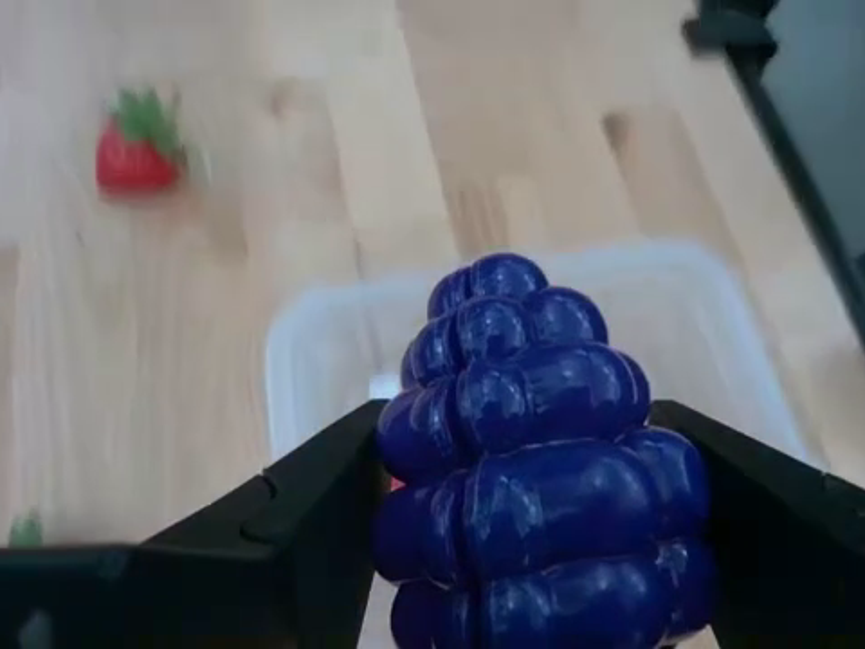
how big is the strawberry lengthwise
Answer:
approximately 4.3 centimeters
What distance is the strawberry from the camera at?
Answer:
approximately 24.5 centimeters
